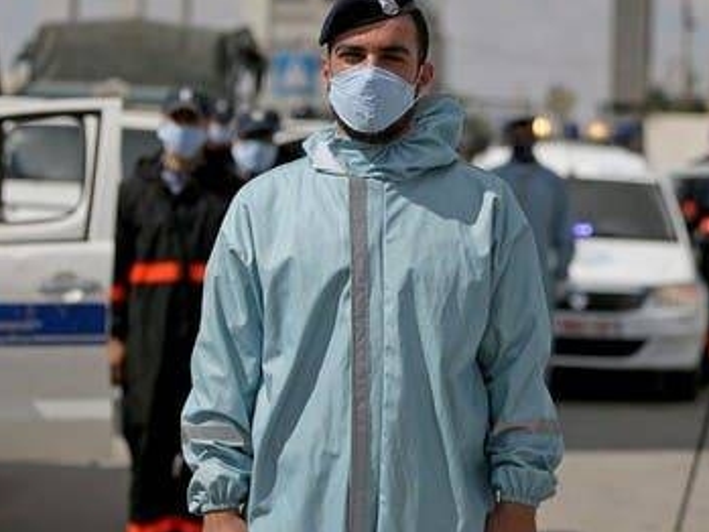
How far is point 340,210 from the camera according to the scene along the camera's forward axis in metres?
4.45

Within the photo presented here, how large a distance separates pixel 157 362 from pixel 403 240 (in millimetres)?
5009

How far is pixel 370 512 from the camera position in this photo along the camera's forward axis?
14.4 feet

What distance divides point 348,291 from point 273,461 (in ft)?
1.16

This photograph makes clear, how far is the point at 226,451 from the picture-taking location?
446cm

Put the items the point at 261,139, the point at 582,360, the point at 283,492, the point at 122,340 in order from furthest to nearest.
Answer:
the point at 582,360, the point at 261,139, the point at 122,340, the point at 283,492

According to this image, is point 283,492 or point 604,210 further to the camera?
point 604,210

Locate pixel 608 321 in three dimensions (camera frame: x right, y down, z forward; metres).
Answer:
(1.84, 0.41, 17.09)

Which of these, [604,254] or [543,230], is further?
[604,254]

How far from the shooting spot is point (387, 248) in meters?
4.42

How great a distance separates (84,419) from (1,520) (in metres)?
1.83

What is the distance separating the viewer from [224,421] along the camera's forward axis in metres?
4.46

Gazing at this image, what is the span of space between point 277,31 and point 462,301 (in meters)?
39.7

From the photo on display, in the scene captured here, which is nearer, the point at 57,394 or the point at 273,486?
the point at 273,486

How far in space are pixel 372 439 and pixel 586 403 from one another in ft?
43.2

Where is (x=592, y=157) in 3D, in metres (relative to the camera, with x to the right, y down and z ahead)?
(1.95, -0.89, 19.32)

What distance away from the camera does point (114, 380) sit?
31.0ft

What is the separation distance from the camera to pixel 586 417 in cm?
1640

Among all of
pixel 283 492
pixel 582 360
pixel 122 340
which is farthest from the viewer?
pixel 582 360

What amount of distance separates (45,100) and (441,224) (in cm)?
588

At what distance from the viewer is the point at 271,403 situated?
4438 mm

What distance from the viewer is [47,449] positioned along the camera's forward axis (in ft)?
31.0

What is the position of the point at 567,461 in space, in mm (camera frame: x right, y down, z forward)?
(1251, 1150, 13811)
